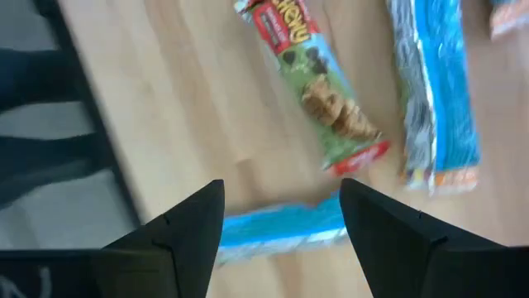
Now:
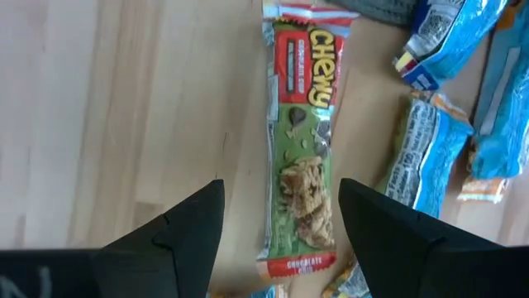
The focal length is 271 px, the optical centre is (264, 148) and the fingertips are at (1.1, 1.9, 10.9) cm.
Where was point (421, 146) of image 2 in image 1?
[405, 15]
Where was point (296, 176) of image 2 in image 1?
[311, 97]
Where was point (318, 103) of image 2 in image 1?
[300, 40]
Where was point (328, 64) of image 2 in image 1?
[293, 9]
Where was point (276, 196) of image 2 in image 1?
[308, 114]
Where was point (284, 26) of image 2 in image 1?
[254, 8]
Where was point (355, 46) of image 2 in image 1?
out of view
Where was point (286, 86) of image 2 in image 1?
[273, 43]
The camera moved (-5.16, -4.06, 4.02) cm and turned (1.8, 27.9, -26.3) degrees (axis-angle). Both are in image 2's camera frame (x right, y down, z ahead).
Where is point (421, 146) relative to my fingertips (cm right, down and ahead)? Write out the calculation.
In image 1: (405, 15)
Lens distortion: small
Without the rotation = (405, 15) rotated by (-1.8, -27.9, 26.3) degrees = (299, 81)
Disparity in x = 299 − 421 = -122 px
Pixels from centre = 299 − 264 = 35 px
Depth = (focal length × move right − pixels from centre × move ahead) / disparity = (271 × (-5.16) − 35 × 4.02) / (-122) = (-1398.36 − 140.7) / (-122) = -1539.06 / (-122) = 12.6 cm
Right of the camera = (x − centre x) × depth / focal length = (421 − 264) × 12.6 / 271 = 7.3 cm
Down from the camera = (y − centre y) × depth / focal length = (146 − 148) × 12.6 / 271 = -0.1 cm
Offset = (right, down, depth) − fingertips = (7.3, -0.1, 12.6) − (1.1, 1.9, 10.9) = (6.2, -2.0, 1.7) cm
If I closed now, would that point be between the fingertips? no
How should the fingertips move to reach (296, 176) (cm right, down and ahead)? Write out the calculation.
In image 1: (311, 97)
Lens distortion: small
Without the rotation = (311, 97) rotated by (-1.8, -27.9, 26.3) degrees = (197, 101)
Disparity in x = 197 − 296 = -99 px
Pixels from centre = 197 − 264 = -67 px
Depth = (focal length × move right − pixels from centre × move ahead) / disparity = (271 × (-5.16) − (-67) × 4.02) / (-99) = (-1398.36 − (-269.34)) / (-99) = -1129.02 / (-99) = 11.4 cm
Right of the camera = (x − centre x) × depth / focal length = (296 − 264) × 11.4 / 271 = 1.3 cm
Down from the camera = (y − centre y) × depth / focal length = (176 − 148) × 11.4 / 271 = 1.2 cm
Offset = (right, down, depth) − fingertips = (1.3, 1.2, 11.4) − (1.1, 1.9, 10.9) = (0.2, -0.7, 0.5) cm
If I closed now, would that point be between the fingertips? maybe
